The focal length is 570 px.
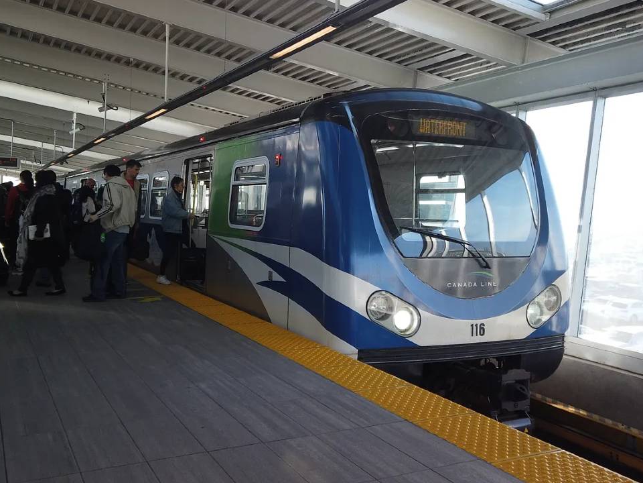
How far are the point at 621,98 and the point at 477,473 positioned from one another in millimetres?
6568

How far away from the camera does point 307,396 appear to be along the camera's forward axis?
3699mm

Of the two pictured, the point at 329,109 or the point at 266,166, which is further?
the point at 266,166

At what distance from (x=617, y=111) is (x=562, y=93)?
2.51ft

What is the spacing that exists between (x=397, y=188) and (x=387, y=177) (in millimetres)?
120

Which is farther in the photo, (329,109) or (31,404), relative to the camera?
(329,109)

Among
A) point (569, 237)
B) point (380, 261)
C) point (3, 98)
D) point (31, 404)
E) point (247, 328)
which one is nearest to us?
point (31, 404)

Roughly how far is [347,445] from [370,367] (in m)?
1.33

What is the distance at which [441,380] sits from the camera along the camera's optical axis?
4787mm

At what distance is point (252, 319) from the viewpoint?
5.75m

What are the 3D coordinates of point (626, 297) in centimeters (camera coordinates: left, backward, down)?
(-390, -757, 72)

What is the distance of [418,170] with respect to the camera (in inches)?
184

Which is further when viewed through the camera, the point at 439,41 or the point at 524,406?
the point at 439,41

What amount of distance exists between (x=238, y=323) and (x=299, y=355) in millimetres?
1276

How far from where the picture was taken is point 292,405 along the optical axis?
353 cm

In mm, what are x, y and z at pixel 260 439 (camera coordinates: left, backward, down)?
(324, -3015, 1039)

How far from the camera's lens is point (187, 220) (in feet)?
26.6

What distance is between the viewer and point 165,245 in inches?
323

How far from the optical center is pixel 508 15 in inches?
328

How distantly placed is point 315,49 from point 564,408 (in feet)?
23.2

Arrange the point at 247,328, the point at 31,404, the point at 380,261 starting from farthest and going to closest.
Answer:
the point at 247,328
the point at 380,261
the point at 31,404

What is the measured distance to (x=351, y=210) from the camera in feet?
14.3

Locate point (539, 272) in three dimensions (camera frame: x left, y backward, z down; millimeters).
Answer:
(-1834, -4942, 263)
